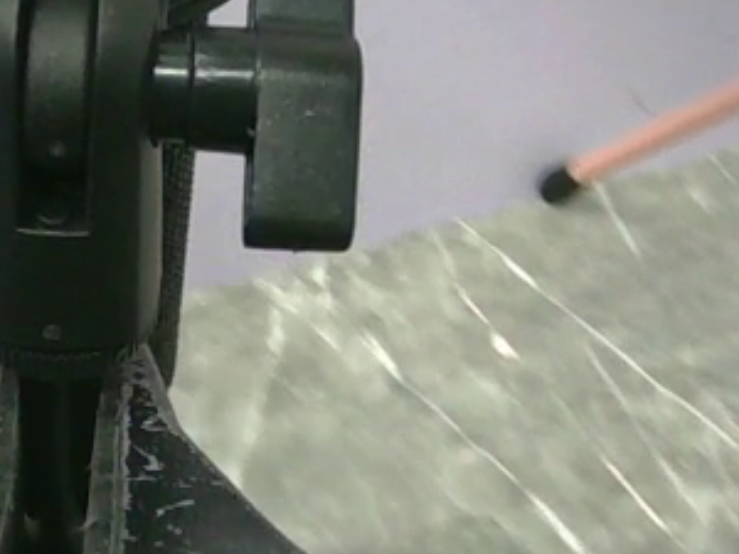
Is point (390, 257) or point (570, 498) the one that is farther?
point (390, 257)

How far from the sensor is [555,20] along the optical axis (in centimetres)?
56.7

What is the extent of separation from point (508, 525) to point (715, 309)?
0.608 ft

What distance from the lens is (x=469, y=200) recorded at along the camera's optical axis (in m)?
0.614

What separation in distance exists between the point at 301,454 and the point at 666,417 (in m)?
0.168

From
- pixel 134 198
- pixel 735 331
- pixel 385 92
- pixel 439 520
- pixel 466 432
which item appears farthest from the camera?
pixel 735 331

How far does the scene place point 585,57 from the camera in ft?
1.954

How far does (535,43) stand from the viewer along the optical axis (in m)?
0.570

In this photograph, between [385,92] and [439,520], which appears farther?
[385,92]

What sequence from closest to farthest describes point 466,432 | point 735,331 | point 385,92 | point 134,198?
point 134,198 < point 466,432 < point 385,92 < point 735,331

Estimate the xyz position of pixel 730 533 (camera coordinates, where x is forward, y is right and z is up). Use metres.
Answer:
(0.482, 0.143, -0.104)

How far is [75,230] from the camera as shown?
92 millimetres

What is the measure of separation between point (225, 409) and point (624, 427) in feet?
0.587

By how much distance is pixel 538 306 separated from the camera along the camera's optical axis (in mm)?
569

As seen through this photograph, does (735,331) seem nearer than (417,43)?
No

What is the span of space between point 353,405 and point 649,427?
0.431 feet

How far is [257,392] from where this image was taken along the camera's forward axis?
49.9 centimetres

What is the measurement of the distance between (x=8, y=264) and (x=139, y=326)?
1.4 cm

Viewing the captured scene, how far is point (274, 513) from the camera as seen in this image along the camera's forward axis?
0.452 metres

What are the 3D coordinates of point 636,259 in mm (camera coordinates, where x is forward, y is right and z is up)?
(606, 136, 10)

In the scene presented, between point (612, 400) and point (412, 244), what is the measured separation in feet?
0.426

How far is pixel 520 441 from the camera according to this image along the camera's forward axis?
19.75 inches

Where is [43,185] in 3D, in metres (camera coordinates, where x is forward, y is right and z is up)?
(0.091, -0.029, 0.008)
